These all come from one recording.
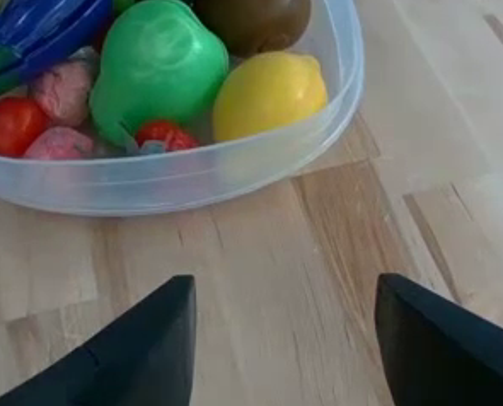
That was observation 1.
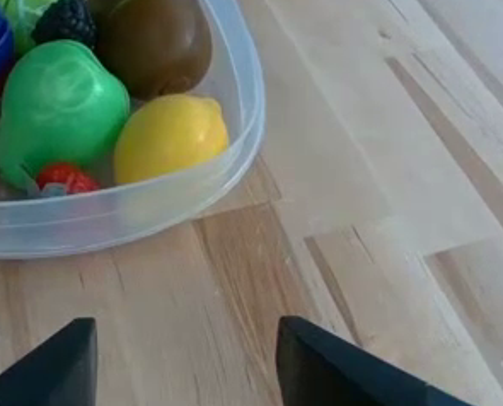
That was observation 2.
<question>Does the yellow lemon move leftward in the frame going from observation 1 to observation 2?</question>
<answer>yes</answer>
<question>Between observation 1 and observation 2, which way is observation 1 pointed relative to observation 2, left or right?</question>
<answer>left</answer>
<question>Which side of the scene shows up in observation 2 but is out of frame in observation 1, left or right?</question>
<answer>right</answer>
